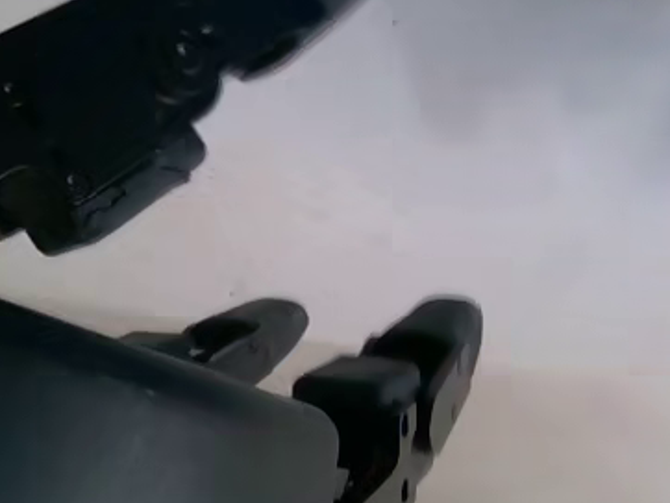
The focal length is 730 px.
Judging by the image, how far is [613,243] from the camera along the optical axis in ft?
1.340

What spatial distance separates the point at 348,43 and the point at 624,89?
0.114 m

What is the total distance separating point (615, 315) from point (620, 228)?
10.6cm

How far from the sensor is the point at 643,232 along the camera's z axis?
0.396 meters

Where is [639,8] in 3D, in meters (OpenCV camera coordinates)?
(0.109, -0.088, 0.265)

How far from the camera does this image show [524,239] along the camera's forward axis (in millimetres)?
414

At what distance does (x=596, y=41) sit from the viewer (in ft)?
0.919

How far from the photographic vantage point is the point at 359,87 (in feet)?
1.057

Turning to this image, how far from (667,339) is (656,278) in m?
0.086

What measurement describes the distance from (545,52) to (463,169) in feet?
0.287

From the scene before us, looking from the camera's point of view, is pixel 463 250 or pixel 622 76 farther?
pixel 463 250

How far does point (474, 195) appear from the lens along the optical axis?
38.4 centimetres

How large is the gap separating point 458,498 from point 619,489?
16.1 cm

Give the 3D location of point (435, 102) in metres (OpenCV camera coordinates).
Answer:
(0.044, -0.066, 0.325)

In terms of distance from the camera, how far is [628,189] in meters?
0.363

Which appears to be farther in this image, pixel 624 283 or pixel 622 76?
pixel 624 283

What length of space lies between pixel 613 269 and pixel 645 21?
194 millimetres

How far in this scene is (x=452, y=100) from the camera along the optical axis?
1.056 feet

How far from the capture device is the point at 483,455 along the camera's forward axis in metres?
0.695

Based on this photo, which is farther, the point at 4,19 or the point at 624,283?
the point at 624,283

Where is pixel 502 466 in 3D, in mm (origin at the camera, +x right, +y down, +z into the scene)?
(156, 202, 698)
